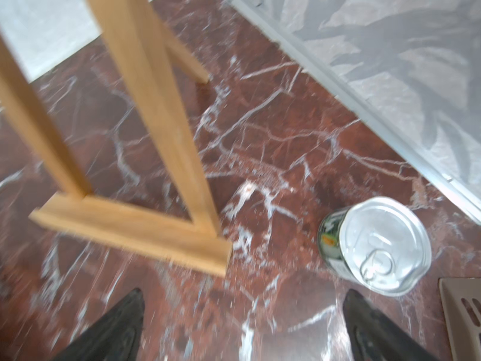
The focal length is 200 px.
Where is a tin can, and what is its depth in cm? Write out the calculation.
Position in the image: (378, 243)
Edges: (359, 283), (394, 200)
Size in the image = √((394 − 359)² + (283 − 200)²) = 90 px
Real size ≈ 7.5 cm
Depth = focal length × real size ÷ size in the image = 200 × 7.5 ÷ 90 = 16.7 cm
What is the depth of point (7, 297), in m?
0.233
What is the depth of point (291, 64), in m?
0.299
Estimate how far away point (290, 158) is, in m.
0.262
